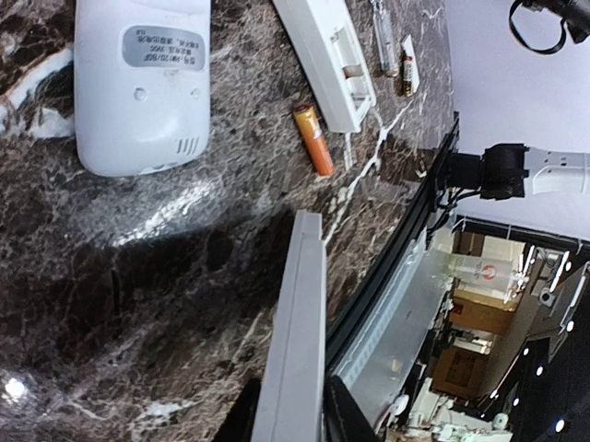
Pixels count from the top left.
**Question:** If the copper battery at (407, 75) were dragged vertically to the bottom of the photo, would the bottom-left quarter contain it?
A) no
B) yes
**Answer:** A

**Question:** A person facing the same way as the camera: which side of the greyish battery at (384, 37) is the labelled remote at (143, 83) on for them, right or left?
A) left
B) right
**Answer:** A

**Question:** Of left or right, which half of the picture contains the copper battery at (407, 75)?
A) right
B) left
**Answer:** A

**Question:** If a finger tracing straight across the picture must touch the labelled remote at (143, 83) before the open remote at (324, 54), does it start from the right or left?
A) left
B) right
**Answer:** A

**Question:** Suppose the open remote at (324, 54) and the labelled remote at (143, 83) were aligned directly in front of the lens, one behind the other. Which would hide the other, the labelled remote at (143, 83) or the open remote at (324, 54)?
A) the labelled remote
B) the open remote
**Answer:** A

